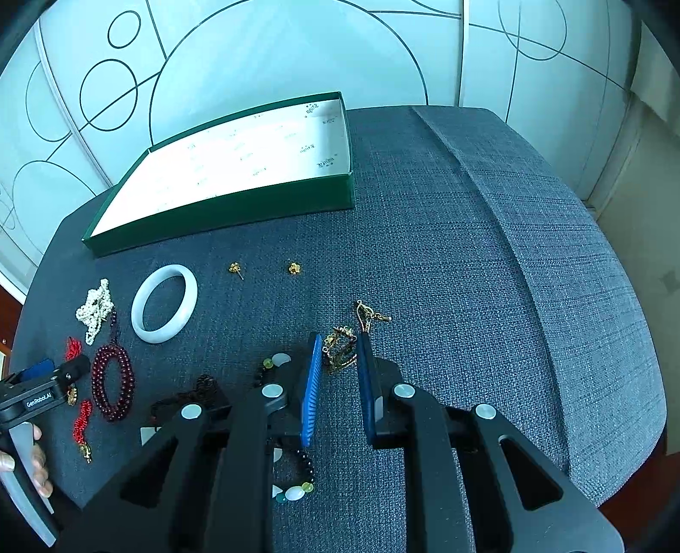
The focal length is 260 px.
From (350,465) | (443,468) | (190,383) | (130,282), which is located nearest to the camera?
(443,468)

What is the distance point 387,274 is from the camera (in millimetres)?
172

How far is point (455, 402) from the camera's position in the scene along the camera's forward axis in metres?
0.12

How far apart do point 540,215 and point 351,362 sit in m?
0.21

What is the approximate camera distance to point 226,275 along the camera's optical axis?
188mm

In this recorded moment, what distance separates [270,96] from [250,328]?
0.36 meters

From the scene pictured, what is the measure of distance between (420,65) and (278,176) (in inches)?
12.05

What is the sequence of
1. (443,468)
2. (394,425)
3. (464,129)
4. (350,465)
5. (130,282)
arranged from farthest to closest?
(464,129) → (130,282) → (350,465) → (394,425) → (443,468)

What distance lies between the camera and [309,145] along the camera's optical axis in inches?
10.88

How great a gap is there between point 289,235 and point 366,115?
9.20 inches

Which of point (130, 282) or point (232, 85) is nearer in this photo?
point (130, 282)

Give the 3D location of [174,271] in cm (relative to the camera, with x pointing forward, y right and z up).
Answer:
(19.1, -14.0, 0.4)

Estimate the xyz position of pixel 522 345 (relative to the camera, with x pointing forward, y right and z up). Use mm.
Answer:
(132, 114, -43)

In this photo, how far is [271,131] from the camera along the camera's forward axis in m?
0.32

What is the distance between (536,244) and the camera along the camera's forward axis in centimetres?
17.2

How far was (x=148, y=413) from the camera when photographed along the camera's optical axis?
0.426ft

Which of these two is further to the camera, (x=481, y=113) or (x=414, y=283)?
(x=481, y=113)

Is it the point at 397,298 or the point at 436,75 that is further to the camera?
the point at 436,75

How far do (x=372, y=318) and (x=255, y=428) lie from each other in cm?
10.8

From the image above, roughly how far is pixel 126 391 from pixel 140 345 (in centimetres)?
4.1

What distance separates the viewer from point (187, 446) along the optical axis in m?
0.05

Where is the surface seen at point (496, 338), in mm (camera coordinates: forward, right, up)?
(138, 96, -38)

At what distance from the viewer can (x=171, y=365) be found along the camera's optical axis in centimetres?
15.0
